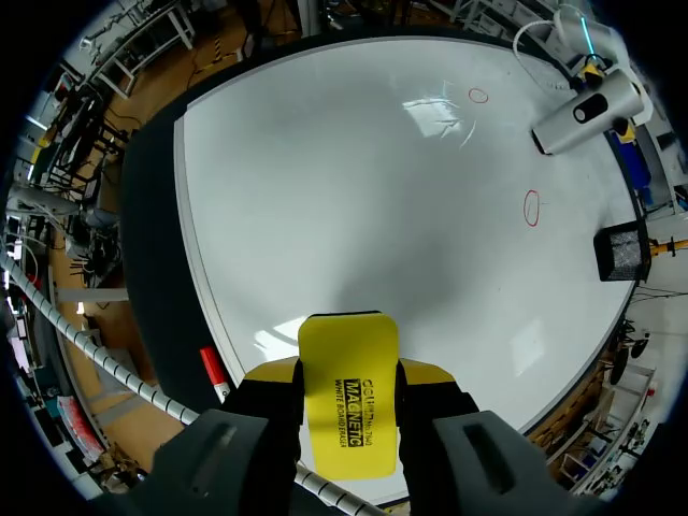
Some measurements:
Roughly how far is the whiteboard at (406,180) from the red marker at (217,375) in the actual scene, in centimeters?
25.5 centimeters
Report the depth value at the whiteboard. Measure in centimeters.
18.8 centimeters
